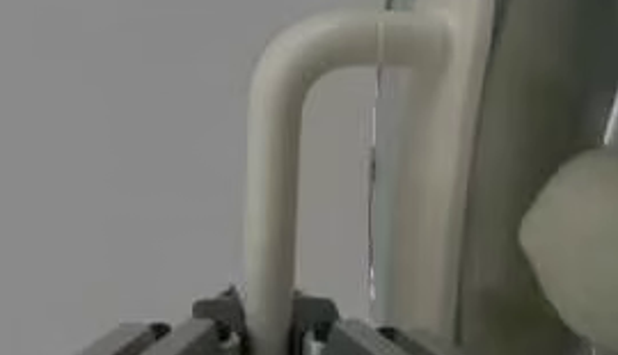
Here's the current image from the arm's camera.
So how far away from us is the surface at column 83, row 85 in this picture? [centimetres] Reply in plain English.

Around 47 cm.

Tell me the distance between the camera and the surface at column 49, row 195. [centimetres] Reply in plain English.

About 49 cm.

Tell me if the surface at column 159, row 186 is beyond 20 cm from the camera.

yes

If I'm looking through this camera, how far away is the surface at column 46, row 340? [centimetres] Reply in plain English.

It's roughly 52 cm from the lens.

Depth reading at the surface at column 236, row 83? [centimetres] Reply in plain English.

49 cm, roughly.

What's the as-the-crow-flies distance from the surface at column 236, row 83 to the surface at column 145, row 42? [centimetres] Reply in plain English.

~6 cm

